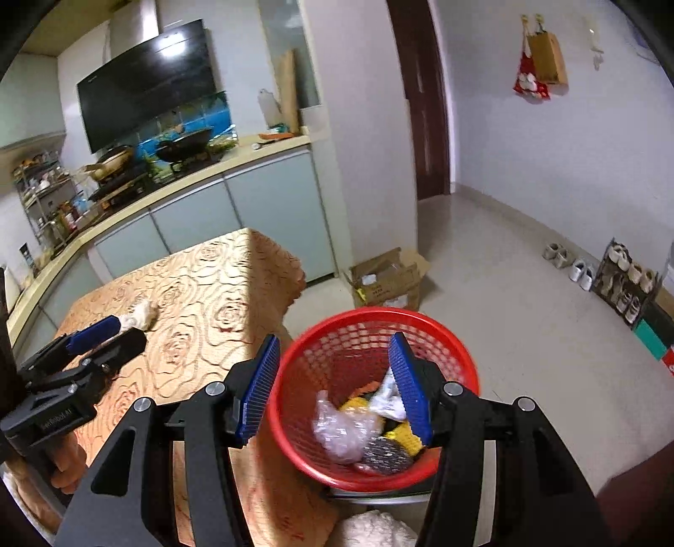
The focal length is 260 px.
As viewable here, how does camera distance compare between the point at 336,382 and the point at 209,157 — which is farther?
the point at 209,157

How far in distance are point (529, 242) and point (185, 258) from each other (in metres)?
1.861

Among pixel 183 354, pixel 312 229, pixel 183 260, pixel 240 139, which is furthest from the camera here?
pixel 240 139

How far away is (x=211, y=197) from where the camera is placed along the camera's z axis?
95.9cm

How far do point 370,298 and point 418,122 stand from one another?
1553 mm

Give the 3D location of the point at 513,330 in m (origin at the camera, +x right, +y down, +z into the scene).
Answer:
(0.792, 0.242, 0.933)

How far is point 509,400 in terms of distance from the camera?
0.707 meters

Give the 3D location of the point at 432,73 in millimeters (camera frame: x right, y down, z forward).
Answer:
(773, -1609, 1467)

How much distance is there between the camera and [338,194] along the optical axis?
0.939 meters

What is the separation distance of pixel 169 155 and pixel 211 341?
1.088m

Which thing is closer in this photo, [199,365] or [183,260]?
[199,365]

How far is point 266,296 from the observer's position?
18.68 inches

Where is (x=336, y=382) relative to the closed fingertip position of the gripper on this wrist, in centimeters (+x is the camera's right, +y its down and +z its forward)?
(0.1, 10.6, 19.7)

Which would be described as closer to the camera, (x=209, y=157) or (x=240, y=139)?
(x=209, y=157)

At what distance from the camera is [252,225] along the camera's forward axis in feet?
3.602

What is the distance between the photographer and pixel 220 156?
1.082m

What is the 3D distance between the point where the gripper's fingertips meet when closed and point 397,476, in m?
0.134

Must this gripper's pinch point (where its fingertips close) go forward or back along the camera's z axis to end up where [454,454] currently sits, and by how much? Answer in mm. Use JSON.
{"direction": "back", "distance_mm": 80}

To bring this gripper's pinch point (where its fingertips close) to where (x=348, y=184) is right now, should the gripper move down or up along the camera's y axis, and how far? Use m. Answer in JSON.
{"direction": "up", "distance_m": 0.361}

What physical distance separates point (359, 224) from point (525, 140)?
4.597ft

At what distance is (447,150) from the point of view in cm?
190.1

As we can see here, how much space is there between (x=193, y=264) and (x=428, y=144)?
2.003 metres

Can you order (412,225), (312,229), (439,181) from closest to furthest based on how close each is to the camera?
(412,225) < (312,229) < (439,181)

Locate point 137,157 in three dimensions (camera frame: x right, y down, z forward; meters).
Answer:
(-1.059, -0.641, 0.977)

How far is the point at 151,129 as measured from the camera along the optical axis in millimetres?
1057

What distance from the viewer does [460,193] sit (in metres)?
2.088

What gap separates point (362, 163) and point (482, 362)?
885 millimetres
